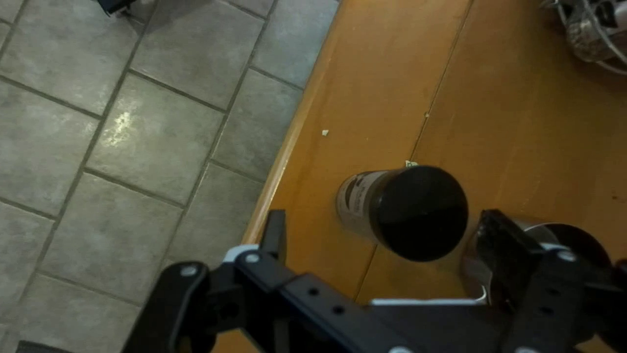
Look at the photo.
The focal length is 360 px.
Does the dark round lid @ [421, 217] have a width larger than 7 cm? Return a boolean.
False
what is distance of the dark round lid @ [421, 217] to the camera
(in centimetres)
15.0 cm.
